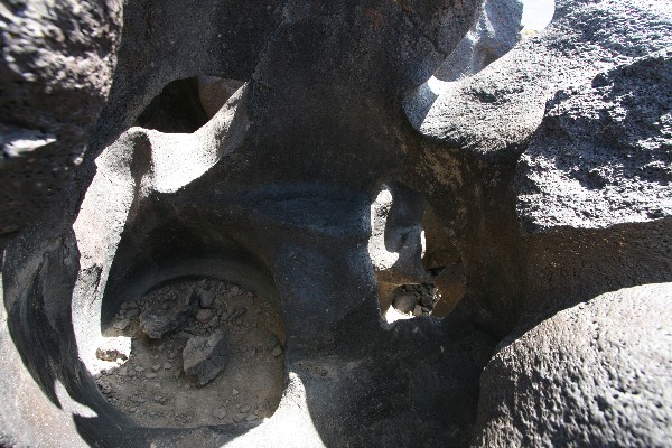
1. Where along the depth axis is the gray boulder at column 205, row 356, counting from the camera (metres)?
2.17 m.
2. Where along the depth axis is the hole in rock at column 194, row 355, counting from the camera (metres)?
2.16 m.
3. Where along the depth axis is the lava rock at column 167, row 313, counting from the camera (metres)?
2.27 m.
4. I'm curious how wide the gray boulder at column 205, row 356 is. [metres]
0.13 m.
